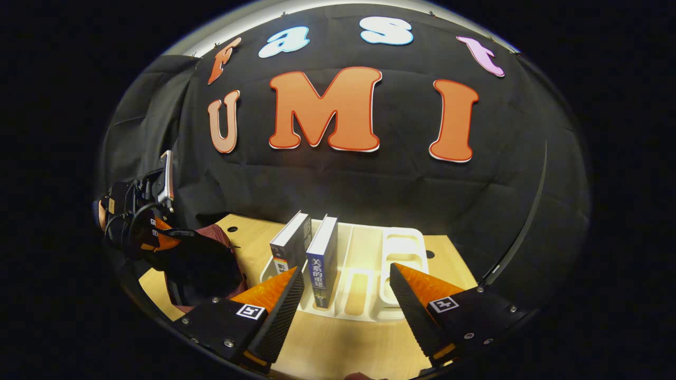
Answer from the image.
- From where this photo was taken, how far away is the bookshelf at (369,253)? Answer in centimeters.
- Around 45.3 centimeters
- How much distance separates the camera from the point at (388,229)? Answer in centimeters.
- Around 40.9 centimeters
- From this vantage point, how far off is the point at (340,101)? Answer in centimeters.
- Around 41.5 centimeters
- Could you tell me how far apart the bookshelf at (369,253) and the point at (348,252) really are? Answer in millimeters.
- Around 61 millimeters
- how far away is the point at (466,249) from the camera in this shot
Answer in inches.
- Around 23.0 inches
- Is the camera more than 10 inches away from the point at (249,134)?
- Yes
